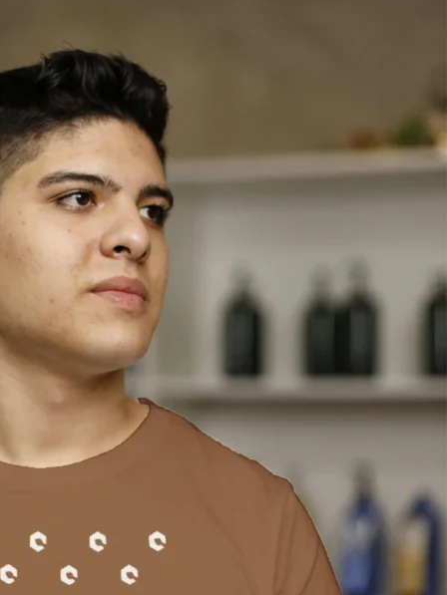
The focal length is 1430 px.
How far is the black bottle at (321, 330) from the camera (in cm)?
381.2
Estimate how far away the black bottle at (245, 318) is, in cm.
387.3
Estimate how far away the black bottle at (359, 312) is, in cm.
377.0
